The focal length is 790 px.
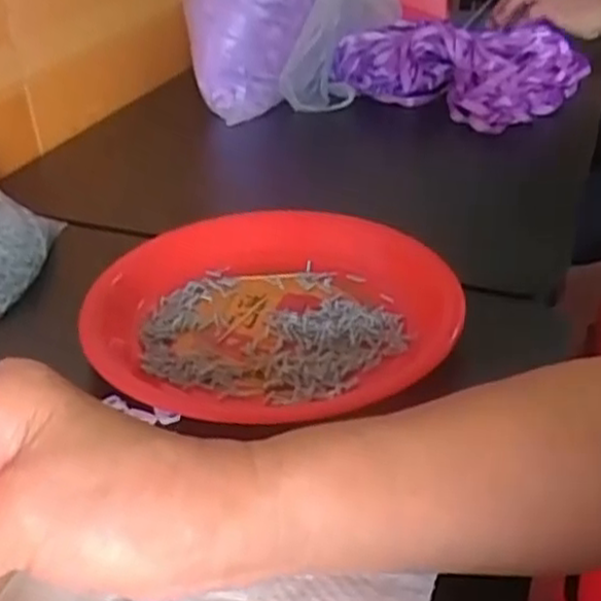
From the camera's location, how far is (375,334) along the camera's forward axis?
1.606 ft

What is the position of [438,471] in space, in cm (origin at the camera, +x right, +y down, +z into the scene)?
(5.1, 6.3, 28.6)

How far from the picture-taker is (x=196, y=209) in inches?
36.49

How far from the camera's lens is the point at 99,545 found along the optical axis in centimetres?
22.7

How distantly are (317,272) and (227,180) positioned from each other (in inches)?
14.82

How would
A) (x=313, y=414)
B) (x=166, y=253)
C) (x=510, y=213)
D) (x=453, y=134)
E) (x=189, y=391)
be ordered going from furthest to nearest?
(x=510, y=213) → (x=453, y=134) → (x=166, y=253) → (x=189, y=391) → (x=313, y=414)

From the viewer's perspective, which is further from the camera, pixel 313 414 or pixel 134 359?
pixel 134 359

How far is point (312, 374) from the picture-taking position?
1.503 feet

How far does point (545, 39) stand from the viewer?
91.5 cm

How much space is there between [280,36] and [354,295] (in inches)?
15.68

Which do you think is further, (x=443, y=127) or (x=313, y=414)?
(x=443, y=127)

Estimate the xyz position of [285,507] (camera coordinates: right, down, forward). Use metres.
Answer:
(-0.005, 0.068, 0.257)

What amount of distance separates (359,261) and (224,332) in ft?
0.38

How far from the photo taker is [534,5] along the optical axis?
100.0cm

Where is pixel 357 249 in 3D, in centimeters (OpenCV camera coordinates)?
(4.1, -3.6, 56.2)

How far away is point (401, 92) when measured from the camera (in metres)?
0.87

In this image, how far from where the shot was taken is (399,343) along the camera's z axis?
0.49m

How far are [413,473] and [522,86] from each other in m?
0.65

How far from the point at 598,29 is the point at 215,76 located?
1.630ft

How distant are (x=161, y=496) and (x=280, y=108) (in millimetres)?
668

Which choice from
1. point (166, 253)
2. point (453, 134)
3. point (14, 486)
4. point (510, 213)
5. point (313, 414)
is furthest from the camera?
point (510, 213)

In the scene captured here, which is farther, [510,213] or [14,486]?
[510,213]

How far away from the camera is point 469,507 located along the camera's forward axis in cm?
29.1
